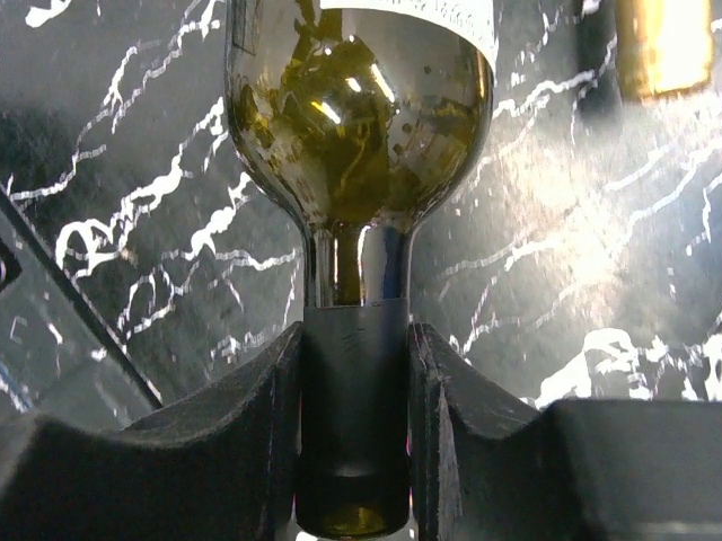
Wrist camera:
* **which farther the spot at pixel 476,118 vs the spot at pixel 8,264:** the spot at pixel 8,264
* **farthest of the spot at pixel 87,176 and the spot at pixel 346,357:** the spot at pixel 87,176
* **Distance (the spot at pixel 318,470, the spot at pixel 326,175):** 7 cm
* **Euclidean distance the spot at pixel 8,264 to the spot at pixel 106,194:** 7 cm
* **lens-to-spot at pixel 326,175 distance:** 12 cm
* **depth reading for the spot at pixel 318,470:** 12 cm
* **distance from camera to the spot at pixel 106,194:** 26 cm
